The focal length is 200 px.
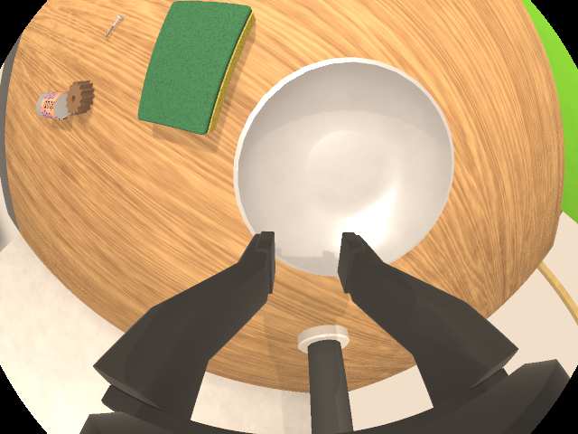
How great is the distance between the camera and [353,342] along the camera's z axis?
0.333 meters

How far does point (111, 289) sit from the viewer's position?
10.67 inches

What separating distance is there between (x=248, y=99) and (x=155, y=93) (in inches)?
2.86

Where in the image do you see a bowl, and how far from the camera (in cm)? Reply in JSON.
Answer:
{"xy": [343, 163], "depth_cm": 15.7}

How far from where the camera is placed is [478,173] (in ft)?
0.518

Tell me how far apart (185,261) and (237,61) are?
216mm

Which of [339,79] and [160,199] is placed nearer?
[339,79]

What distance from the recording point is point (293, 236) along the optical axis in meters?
0.172

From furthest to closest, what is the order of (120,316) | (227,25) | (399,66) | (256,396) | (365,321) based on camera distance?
(256,396), (120,316), (365,321), (399,66), (227,25)

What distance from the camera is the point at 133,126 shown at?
0.137 meters

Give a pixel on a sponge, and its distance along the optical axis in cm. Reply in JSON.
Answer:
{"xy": [194, 64], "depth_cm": 9.9}

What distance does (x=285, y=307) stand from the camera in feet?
0.858

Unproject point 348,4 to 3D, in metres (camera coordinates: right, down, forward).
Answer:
(0.046, -0.166, 0.090)

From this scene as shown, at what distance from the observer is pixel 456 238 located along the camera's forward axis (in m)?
0.204

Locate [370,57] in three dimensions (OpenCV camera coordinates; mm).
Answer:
(64, -125, 114)

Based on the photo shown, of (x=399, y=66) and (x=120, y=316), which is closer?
(x=399, y=66)

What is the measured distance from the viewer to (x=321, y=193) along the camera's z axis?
171 mm

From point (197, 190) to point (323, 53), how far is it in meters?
0.159

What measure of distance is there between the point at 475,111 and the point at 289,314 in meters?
0.347
